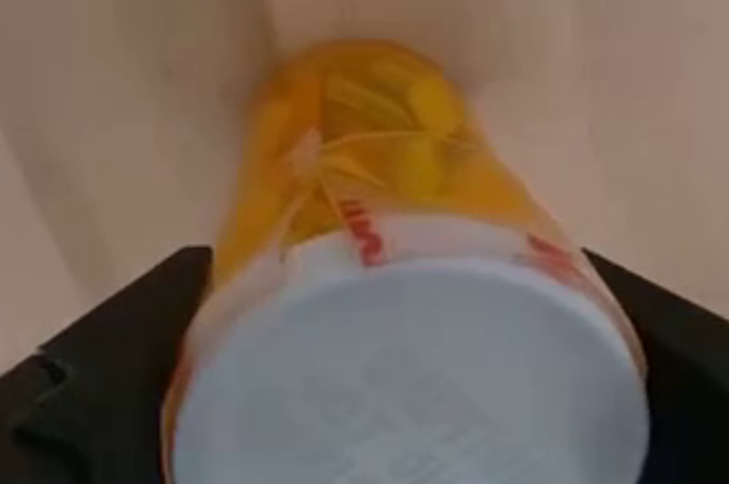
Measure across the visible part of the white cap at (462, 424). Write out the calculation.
Actual size ≈ 4.1 cm
Edge pixels: (172, 431), (646, 421)
Size in pixels = √((646 − 172)² + (431 − 421)²) = 474 px
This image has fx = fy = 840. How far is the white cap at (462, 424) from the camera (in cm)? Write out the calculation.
Distance from the camera = focal length × actual size / size in pixels = 840 × 4.1 / 474 = 7.3 cm
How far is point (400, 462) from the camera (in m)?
0.074
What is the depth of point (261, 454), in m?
0.073
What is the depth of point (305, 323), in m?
0.069
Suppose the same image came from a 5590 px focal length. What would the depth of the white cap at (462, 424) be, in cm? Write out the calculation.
Distance from the camera = focal length × actual size / size in pixels = 5590 × 4.1 / 474 = 48.4 cm
